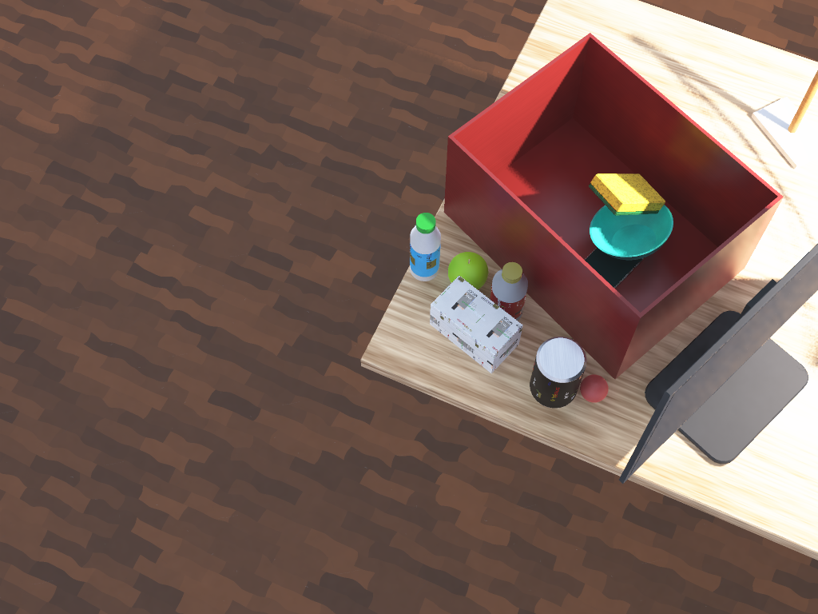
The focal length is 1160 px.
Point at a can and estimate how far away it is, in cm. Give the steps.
Pixel: (557, 372)
Edge pixels: (533, 366), (580, 378)
Size in the image = √((580 - 533)² + (378 - 366)²) = 49 px
Real size ≈ 7.0 cm
Depth = focal length · real size / size in the image = 1160 · 7.0 / 49 = 165.7 cm
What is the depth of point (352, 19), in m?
3.237
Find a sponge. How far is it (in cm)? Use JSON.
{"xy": [626, 193], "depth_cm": 181.8}
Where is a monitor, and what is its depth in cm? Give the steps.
Pixel: (744, 390)
Edge pixels: (695, 339), (774, 417)
Size in the image = √((774 - 695)² + (417 - 339)²) = 111 px
Real size ≈ 16.8 cm
Depth = focal length · real size / size in the image = 1160 · 16.8 / 111 = 175.6 cm
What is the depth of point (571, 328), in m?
1.822
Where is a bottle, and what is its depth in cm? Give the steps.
Pixel: (510, 289)
Edge pixels: (491, 286), (526, 293)
Size in the image = √((526 - 491)² + (293 - 286)²) = 36 px
Real size ≈ 5.3 cm
Depth = focal length · real size / size in the image = 1160 · 5.3 / 36 = 170.8 cm
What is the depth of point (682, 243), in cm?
191.3
